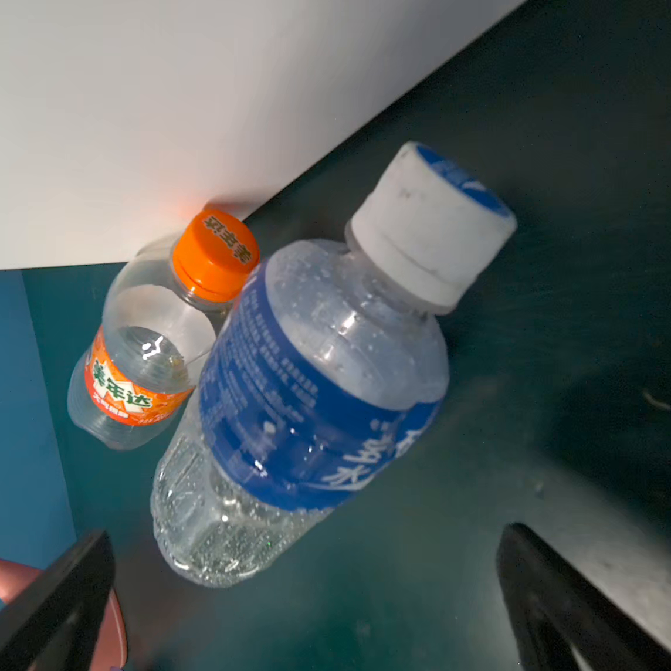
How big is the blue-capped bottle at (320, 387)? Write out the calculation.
Physical span ≈ 14.4 cm
Endpoints: (221, 586), (437, 155)
Span in pixels = √((437 − 221)² + (586 − 155)²) = 482 px
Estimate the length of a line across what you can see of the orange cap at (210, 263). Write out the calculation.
Physical span ≈ 3.0 cm
Endpoints: (193, 291), (238, 220)
Span in pixels = √((238 − 193)² + (291 − 220)²) = 84 px
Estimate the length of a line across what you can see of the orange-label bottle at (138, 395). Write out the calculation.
Physical span ≈ 4.7 cm
Endpoints: (87, 360), (169, 416)
Span in pixels = √((169 − 87)² + (416 − 360)²) = 99 px
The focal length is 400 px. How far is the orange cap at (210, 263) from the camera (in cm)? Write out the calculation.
Distance from the camera = focal length × physical span ÷ span in pixels = 400 × 3.0 ÷ 84 = 14.3 cm
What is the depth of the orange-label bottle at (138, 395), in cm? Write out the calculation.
Distance from the camera = focal length × physical span ÷ span in pixels = 400 × 4.7 ÷ 99 = 19.0 cm
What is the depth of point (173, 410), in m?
0.196
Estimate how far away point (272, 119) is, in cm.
10.9
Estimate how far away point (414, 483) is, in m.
0.139
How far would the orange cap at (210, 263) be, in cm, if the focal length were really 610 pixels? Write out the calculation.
Distance from the camera = focal length × physical span ÷ span in pixels = 610 × 3.0 ÷ 84 = 21.8 cm
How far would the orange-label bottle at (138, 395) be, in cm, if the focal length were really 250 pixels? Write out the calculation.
Distance from the camera = focal length × physical span ÷ span in pixels = 250 × 4.7 ÷ 99 = 11.9 cm
